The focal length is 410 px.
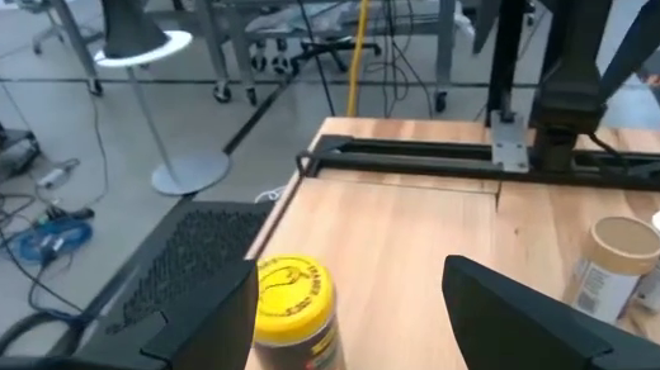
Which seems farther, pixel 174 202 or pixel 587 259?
pixel 174 202

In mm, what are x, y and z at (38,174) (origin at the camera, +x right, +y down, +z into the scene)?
(-1614, -60, 2221)

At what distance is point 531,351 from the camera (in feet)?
0.23

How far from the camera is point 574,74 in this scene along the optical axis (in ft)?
1.73

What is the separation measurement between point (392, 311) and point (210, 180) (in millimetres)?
1790

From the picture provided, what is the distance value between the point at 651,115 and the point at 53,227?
2841mm

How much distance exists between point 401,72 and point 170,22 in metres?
1.91

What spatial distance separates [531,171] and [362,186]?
335mm

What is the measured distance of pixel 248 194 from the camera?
1884mm

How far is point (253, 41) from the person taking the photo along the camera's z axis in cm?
251.8

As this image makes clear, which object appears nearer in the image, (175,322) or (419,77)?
(175,322)

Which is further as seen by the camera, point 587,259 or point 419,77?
point 419,77

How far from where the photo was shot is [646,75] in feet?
7.75

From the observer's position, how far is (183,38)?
1733 millimetres

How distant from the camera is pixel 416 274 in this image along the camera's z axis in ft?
1.08

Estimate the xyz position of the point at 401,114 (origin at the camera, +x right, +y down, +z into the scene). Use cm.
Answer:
(38.6, -37.9, 226.1)

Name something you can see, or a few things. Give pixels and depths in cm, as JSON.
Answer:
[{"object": "yellow-lidded jar", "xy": [290, 340], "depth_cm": 18.0}]

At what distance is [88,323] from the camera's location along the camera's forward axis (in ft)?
4.50
